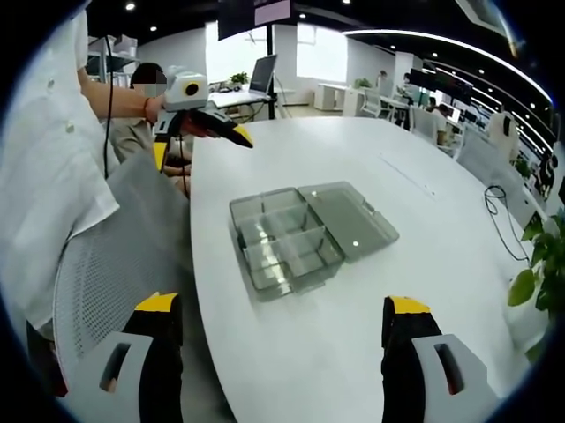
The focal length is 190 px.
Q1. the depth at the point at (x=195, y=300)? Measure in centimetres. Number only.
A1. 23.2

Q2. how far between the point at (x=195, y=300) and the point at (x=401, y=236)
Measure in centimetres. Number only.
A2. 36.3

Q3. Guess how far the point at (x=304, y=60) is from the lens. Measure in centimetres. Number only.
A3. 370.8

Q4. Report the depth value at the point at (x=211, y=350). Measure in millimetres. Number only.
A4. 166

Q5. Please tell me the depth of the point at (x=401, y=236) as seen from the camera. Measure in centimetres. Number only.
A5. 29.6

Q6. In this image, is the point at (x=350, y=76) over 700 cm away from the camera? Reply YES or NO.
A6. NO.

